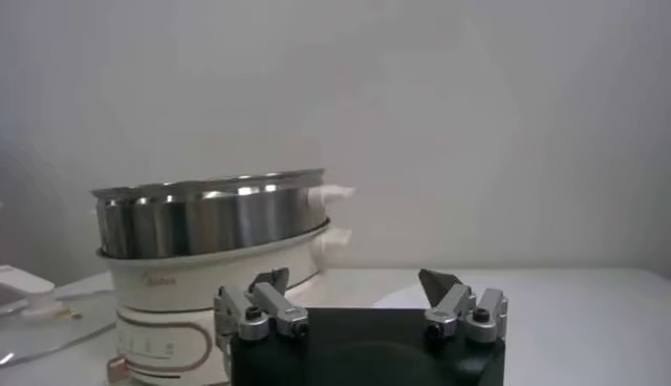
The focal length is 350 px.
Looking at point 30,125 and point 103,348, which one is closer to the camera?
point 103,348

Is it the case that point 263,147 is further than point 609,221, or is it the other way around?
point 263,147

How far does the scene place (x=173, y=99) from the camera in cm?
83.5

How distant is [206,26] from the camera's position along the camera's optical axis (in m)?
0.768

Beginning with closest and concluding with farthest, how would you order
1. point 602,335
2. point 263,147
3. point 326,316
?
1. point 326,316
2. point 602,335
3. point 263,147

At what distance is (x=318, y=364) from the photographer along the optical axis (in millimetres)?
129

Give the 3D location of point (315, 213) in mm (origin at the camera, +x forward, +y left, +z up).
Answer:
(401, 28, -19)

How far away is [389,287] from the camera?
0.610 metres

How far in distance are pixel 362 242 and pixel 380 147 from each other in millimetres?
203

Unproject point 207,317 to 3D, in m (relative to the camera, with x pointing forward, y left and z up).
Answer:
(0.340, 0.130, -0.118)

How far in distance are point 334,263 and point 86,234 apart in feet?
2.562

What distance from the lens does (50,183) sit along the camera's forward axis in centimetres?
101.8

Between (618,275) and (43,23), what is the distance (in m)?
1.410

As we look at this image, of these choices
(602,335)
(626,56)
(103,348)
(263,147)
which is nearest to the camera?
(602,335)

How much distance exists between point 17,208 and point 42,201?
0.408 feet

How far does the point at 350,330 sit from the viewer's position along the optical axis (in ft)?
0.498

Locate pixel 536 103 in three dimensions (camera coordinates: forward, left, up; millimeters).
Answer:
(601, -343, 163)

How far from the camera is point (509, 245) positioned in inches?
25.65

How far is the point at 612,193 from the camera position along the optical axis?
58.9cm

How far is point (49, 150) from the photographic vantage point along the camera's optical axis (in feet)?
3.259

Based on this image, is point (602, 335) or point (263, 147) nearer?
point (602, 335)

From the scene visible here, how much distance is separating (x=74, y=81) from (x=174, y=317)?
0.895 meters

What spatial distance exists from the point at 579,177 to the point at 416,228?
0.970 ft
